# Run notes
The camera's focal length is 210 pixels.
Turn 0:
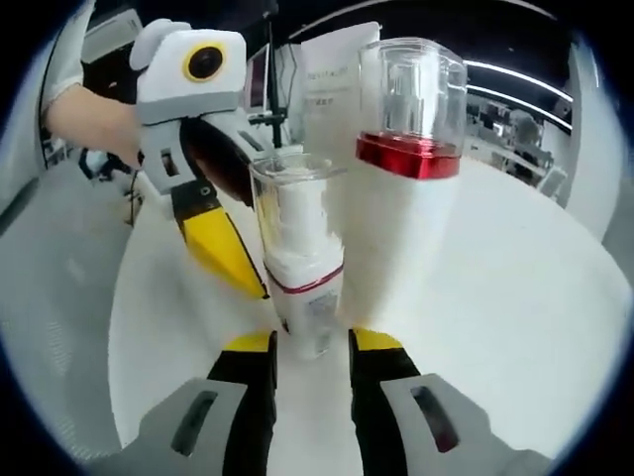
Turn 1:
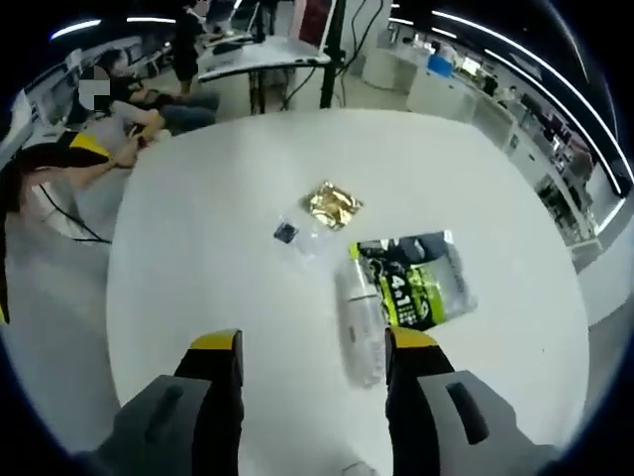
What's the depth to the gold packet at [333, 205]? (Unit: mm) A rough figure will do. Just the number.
268
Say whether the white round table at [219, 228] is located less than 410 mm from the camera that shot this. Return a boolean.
True
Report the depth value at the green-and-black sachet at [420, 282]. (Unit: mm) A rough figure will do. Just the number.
219
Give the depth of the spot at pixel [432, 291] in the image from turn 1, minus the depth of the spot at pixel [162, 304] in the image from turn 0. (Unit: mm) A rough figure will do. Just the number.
53
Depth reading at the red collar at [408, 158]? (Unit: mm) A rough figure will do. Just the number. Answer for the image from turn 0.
61
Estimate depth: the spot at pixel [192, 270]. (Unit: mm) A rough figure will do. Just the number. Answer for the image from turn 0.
201
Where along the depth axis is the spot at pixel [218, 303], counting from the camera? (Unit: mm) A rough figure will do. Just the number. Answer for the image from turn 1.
189
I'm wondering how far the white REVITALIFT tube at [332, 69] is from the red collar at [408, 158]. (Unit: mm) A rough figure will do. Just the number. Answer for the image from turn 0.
68
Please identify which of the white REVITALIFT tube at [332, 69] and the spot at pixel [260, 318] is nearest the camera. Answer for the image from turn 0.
white REVITALIFT tube at [332, 69]
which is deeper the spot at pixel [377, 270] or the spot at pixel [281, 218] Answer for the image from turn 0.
spot at pixel [377, 270]
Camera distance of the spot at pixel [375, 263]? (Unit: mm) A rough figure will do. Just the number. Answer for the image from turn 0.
89
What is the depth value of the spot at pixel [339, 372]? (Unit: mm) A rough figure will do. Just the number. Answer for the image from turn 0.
118
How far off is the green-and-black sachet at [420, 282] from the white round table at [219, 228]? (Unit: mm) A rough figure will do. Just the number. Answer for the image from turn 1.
247
